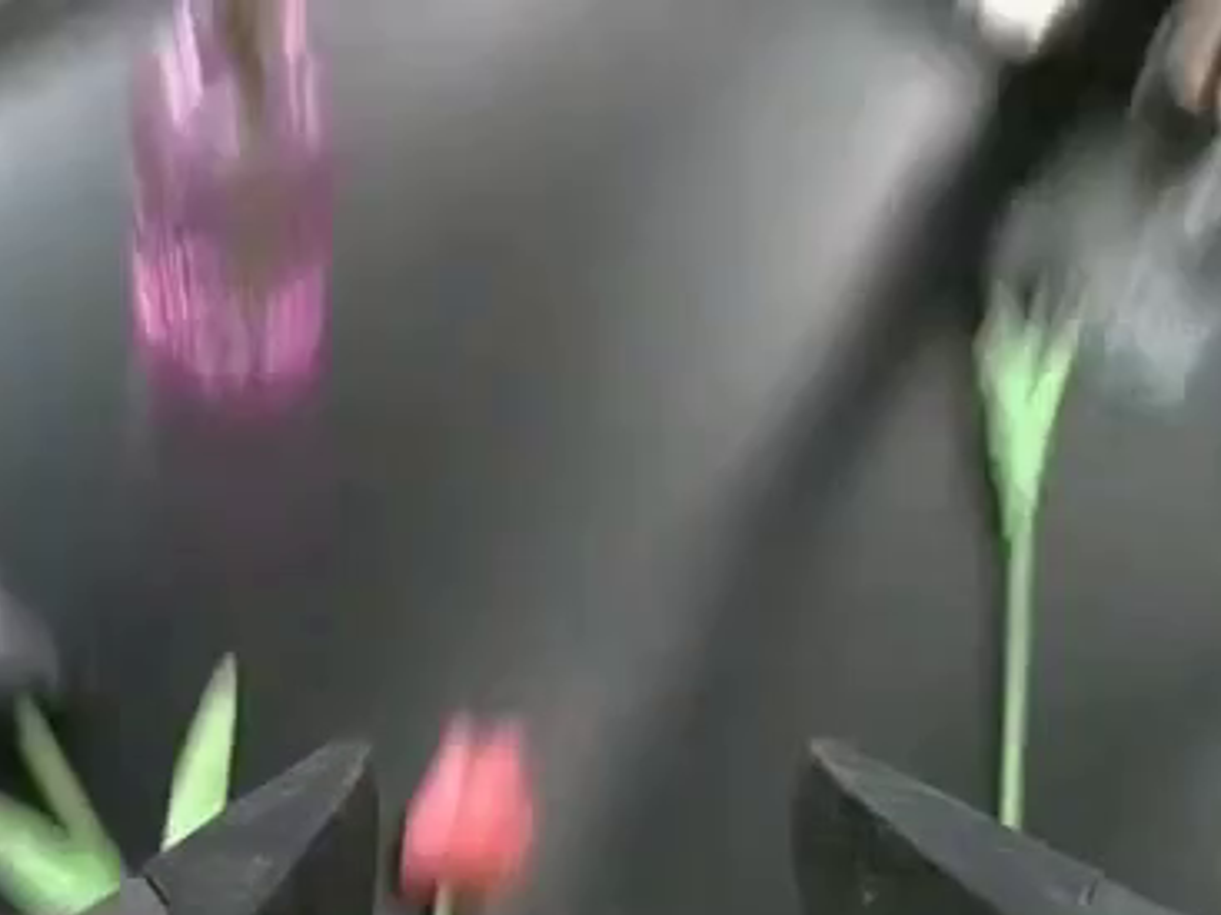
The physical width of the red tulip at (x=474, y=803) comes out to 35 millimetres.
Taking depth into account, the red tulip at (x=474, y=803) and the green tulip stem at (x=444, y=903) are 33 millimetres apart.
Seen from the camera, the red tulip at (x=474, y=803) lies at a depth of 298 millimetres.
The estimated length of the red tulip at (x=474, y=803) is 55 millimetres.
